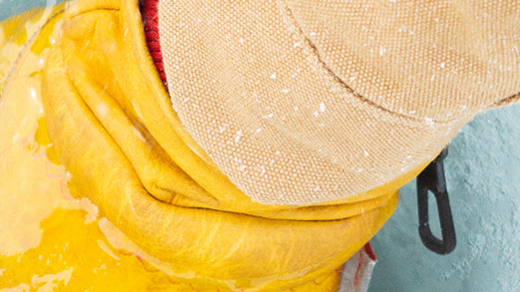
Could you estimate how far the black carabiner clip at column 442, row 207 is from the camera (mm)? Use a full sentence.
From the lens, the black carabiner clip at column 442, row 207 is about 400mm away.
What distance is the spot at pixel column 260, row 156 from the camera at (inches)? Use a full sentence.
The spot at pixel column 260, row 156 lies at roughly 12.5in from the camera.
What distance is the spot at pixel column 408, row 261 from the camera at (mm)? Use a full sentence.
The z-distance from the camera to the spot at pixel column 408, row 261 is 510mm.
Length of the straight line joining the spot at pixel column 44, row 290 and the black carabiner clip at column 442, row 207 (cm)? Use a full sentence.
The distance separating the spot at pixel column 44, row 290 and the black carabiner clip at column 442, row 207 is roughly 13.0cm.
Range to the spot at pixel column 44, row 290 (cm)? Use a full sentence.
The depth of the spot at pixel column 44, row 290 is 39.2cm.
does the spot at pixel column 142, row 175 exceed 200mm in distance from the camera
Yes
